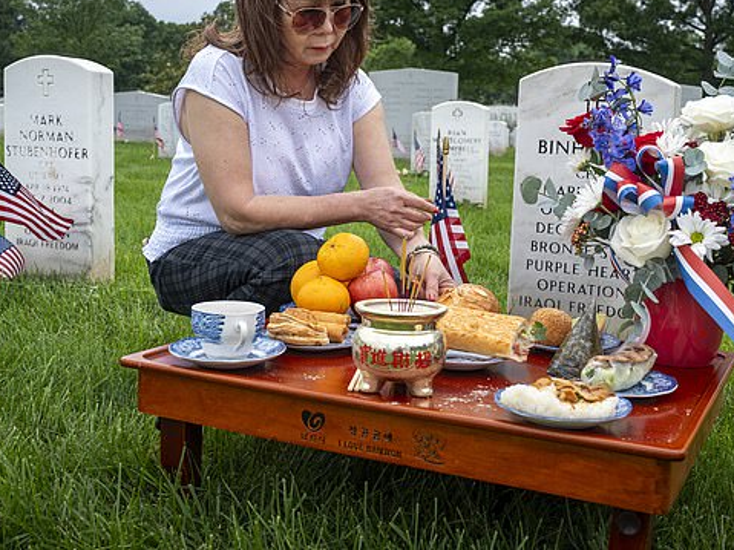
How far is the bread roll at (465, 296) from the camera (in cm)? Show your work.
Opposite edges: (439, 298), (500, 307)
True size ≈ 17.5 cm
Size in pixels = sqrt((500 - 439)^2 + (307 - 298)^2) = 62 px
Focal length ≈ 880 px
Depth = focal length * true size / size in pixels = 880 * 17.5 / 62 = 248.4 cm
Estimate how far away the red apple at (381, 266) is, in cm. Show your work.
Opposite edges: (364, 270), (395, 272)
True size ≈ 8.9 cm
Size in pixels = sqrt((395 - 364)^2 + (272 - 270)^2) = 31 px
Depth = focal length * true size / size in pixels = 880 * 8.9 / 31 = 252.6 cm
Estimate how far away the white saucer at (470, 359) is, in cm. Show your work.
Opposite edges: (445, 354), (503, 361)
True size ≈ 13.9 cm
Size in pixels = sqrt((503 - 445)^2 + (361 - 354)^2) = 58 px
Depth = focal length * true size / size in pixels = 880 * 13.9 / 58 = 210.9 cm
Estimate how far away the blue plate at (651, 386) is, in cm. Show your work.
Opposite edges: (617, 393), (677, 381)
True size ≈ 13.8 cm
Size in pixels = sqrt((677 - 617)^2 + (393 - 381)^2) = 61 px
Depth = focal length * true size / size in pixels = 880 * 13.8 / 61 = 199.1 cm
